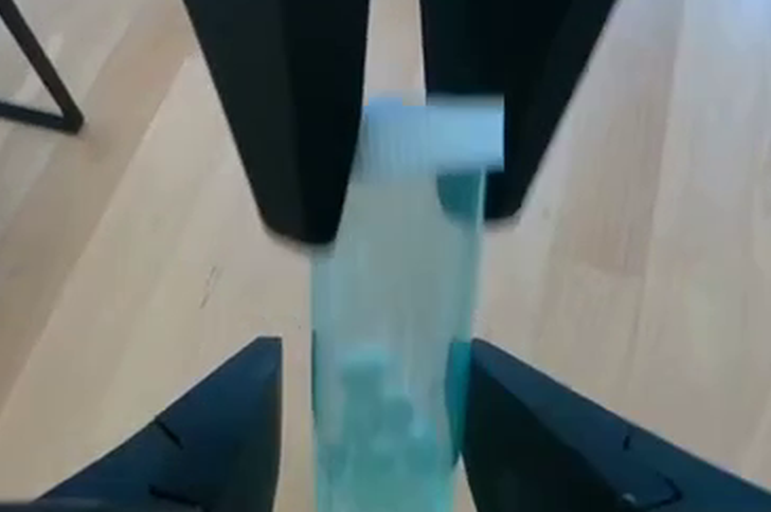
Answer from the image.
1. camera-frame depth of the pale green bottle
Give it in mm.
94
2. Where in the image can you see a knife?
not in frame
